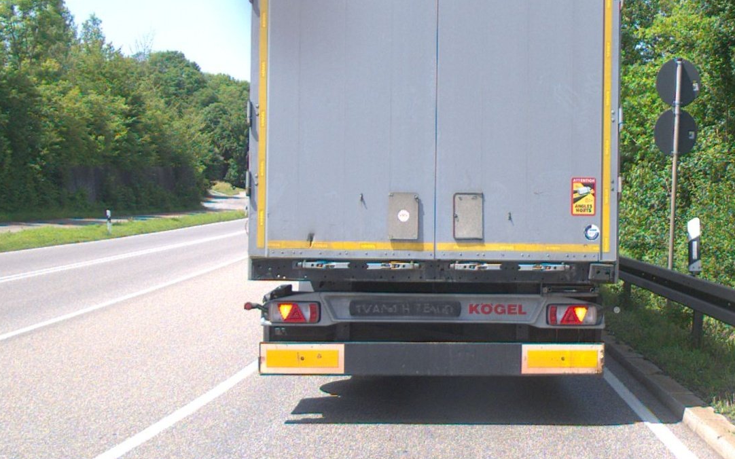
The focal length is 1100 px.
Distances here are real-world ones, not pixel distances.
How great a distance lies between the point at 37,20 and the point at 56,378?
60271mm

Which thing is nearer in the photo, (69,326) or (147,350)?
(147,350)

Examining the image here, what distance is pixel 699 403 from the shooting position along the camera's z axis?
7.81 meters

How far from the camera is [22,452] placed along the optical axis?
22.6 ft

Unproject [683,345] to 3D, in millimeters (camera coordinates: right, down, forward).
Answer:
(3087, 1089, 10499)

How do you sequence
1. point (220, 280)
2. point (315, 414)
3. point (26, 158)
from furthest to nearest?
point (26, 158)
point (220, 280)
point (315, 414)

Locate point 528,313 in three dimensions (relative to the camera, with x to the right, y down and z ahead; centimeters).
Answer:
(113, 57, 769)

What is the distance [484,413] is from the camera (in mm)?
7950

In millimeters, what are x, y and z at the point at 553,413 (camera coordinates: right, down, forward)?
(1344, 1266, 7847)

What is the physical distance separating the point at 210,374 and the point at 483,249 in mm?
3314

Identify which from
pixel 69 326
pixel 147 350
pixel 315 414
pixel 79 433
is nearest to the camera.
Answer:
pixel 79 433

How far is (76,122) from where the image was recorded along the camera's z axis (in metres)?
70.0

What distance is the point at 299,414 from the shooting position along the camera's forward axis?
7.85 metres

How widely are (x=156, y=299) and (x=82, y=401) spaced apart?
8624 mm

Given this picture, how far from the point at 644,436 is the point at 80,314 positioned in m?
9.47

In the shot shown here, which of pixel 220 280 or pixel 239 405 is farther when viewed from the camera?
pixel 220 280

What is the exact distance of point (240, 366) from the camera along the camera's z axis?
33.5 ft

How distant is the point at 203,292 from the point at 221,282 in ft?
7.35

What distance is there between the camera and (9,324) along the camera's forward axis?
13.6m

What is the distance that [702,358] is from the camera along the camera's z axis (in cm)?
966

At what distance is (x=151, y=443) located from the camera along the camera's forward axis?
7031mm

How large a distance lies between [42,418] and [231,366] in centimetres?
252

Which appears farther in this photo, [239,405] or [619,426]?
[239,405]
